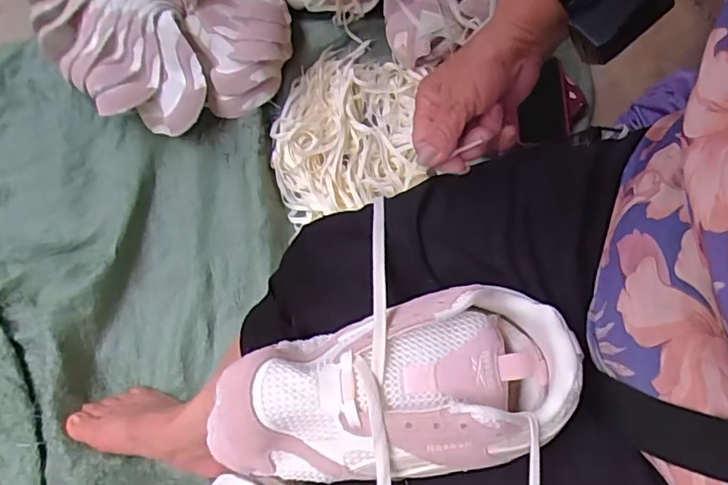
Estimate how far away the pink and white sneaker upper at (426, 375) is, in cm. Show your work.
Edges: (209, 420), (583, 361)
True size ≈ 23.9 cm
Size in the image = √((583 − 209)² + (420 − 361)²) = 379 px
Focal length ≈ 550 px
Distance from the camera = focal length × true size ÷ size in the image = 550 × 23.9 ÷ 379 = 34.7 cm
